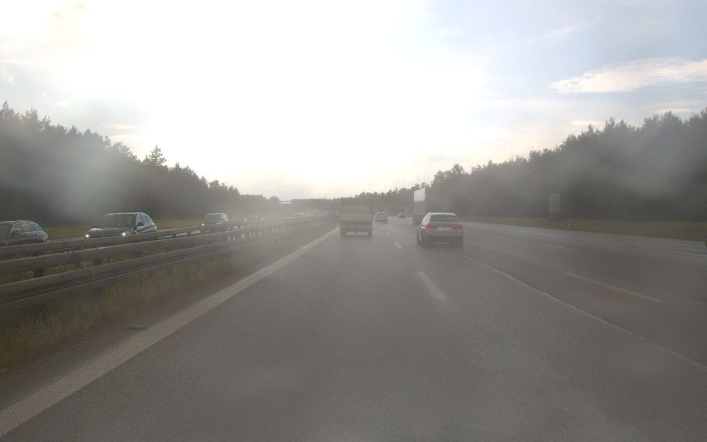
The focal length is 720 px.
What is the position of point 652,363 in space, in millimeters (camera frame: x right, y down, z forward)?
(3007, 1372, 7138)

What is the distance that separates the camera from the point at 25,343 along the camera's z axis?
24.8ft

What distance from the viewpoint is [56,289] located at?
9005mm

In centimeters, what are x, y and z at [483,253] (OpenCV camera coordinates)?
(542, 127, 2976)

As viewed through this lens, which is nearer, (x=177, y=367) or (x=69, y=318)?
(x=177, y=367)

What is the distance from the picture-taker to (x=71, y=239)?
1602 centimetres

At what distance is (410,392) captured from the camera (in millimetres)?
5957

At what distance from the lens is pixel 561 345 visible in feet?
27.1

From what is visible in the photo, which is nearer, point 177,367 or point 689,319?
point 177,367

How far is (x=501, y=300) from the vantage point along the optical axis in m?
12.4

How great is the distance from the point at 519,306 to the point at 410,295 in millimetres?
2301

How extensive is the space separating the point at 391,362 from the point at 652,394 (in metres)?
2.49

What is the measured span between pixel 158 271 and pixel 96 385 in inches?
256

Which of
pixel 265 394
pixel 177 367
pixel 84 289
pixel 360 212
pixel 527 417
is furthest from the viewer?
pixel 360 212

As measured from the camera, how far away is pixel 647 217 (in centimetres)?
6827

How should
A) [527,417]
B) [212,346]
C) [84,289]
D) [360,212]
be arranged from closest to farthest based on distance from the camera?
[527,417] → [212,346] → [84,289] → [360,212]

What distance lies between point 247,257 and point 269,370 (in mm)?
14053

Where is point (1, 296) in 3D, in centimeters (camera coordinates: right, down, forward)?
(-394, 80, 822)

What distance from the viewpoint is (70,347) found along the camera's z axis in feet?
26.1

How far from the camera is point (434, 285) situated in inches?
587

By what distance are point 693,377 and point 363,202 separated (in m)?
38.7

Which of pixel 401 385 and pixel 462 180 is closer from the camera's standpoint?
pixel 401 385

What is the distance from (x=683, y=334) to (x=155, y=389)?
6332 mm
